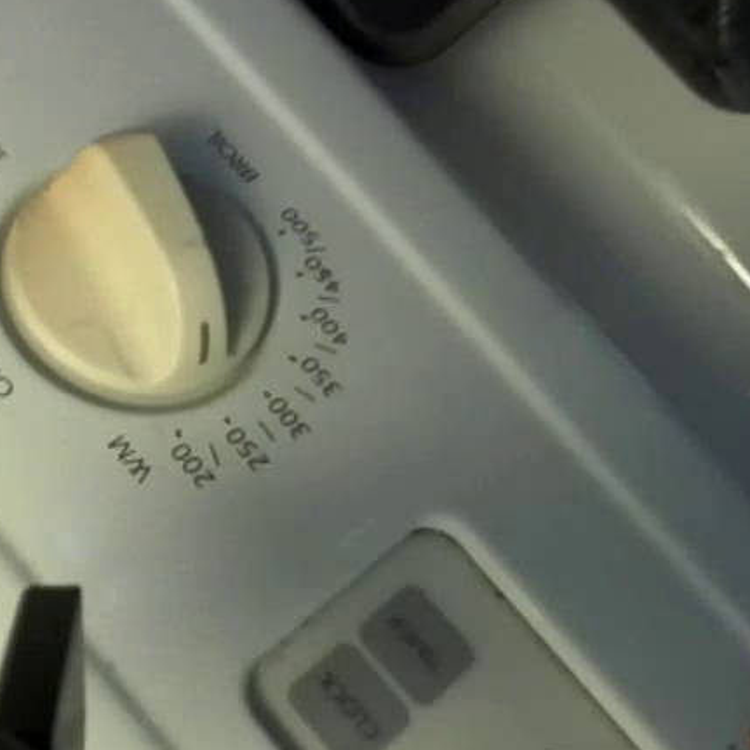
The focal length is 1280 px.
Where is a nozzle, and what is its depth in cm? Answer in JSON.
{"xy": [107, 270], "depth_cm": 22.7}
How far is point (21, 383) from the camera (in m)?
0.226
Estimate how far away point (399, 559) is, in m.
0.236
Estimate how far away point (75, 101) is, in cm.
25.1
